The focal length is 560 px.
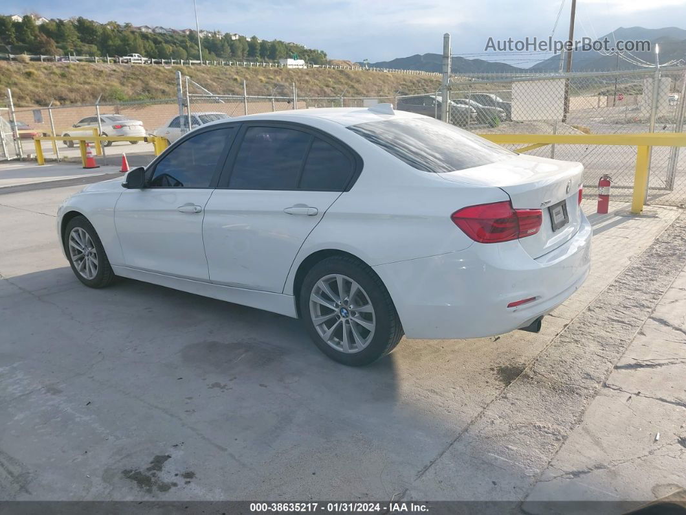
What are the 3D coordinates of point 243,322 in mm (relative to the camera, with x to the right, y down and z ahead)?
(-832, 539, 4695)

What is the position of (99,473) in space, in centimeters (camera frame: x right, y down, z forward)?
(-120, 106, 279)

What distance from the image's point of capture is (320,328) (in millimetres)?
3871

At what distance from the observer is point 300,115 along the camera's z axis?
4.15 m

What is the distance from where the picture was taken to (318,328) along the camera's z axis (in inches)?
152

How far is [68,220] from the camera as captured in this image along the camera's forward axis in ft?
18.8

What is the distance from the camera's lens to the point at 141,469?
280 cm

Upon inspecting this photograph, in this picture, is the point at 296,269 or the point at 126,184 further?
the point at 126,184

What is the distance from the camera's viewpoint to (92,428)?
3.18 m

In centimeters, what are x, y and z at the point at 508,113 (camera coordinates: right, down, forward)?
(495, -431, 1683)

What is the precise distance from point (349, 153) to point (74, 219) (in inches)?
132

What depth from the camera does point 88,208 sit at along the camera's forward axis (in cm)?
539

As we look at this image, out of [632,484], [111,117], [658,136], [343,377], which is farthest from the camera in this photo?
[111,117]

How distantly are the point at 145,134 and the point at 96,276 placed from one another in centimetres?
2434

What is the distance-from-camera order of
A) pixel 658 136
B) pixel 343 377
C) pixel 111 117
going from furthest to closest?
pixel 111 117 → pixel 658 136 → pixel 343 377

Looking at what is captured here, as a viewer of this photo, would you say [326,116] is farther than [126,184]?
No

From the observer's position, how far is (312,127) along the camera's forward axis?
396 cm

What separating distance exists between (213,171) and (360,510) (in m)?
2.88

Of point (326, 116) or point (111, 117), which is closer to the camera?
point (326, 116)

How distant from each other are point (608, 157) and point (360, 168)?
14.0m

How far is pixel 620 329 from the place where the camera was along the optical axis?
4.26 m

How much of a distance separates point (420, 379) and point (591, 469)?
1186 mm

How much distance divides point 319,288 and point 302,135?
1.11 metres
